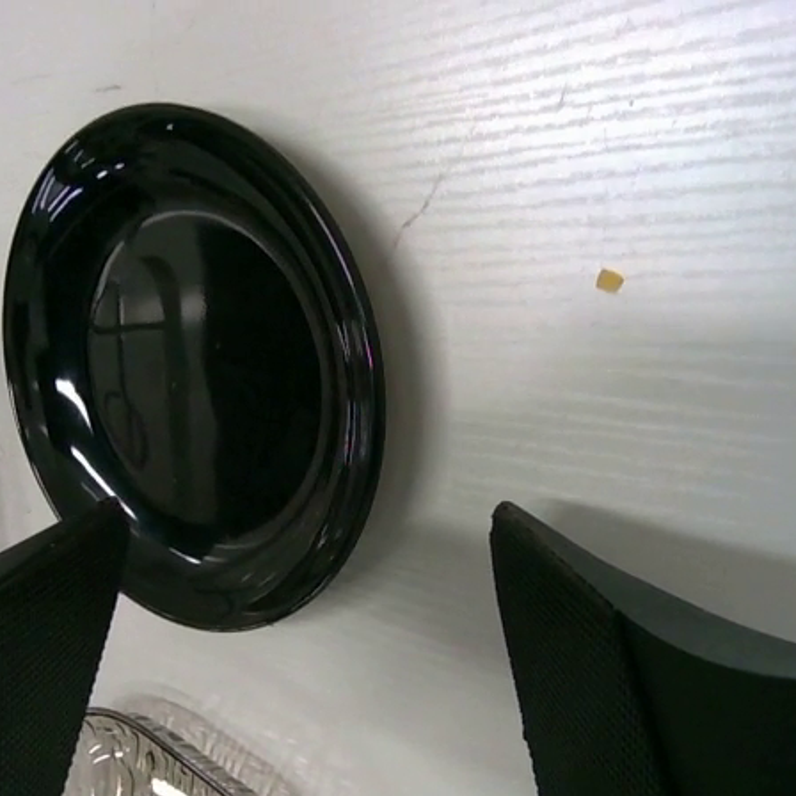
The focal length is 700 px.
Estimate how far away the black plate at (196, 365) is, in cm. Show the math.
Physical span ≈ 14.4 cm
Edge pixels: (129, 106), (259, 625)
Span in the image = √((259 − 129)² + (625 − 106)²) = 535 px
Distance from the camera = focal length × physical span / span in the image = 700 × 14.4 / 535 = 18.8 cm
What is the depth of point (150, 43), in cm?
19.9
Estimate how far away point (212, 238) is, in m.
0.191
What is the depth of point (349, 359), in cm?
16.4
